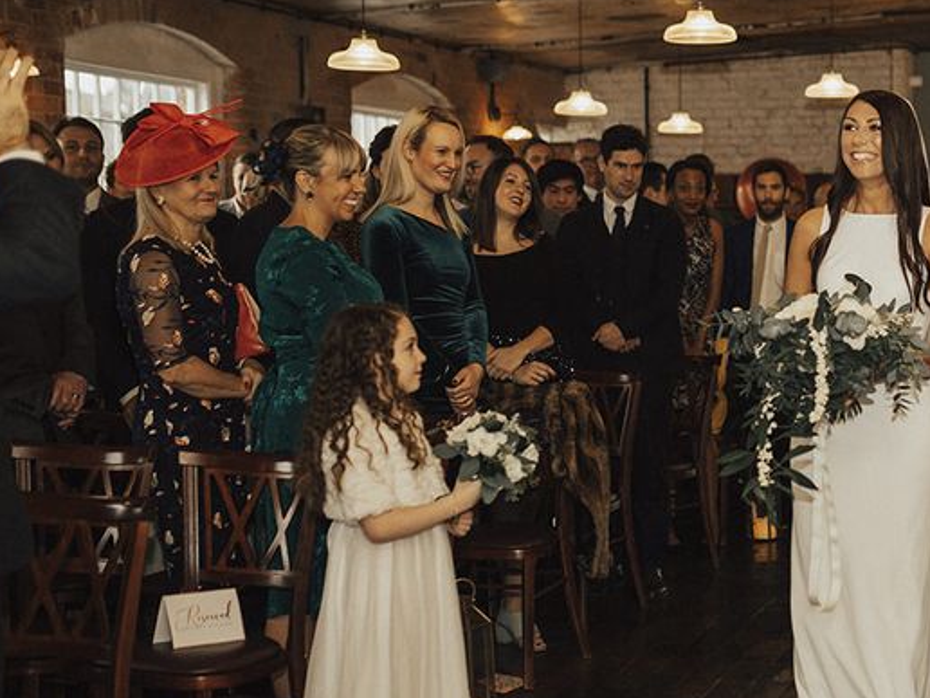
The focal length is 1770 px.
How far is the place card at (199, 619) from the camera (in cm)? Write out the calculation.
Edge pixels: (154, 629), (243, 620)
True size ≈ 21.3 cm
Apparent size = √((243 - 154)² + (629 - 620)²) = 89 px
Depth = focal length × true size / apparent size = 1770 × 21.3 / 89 = 423.6 cm
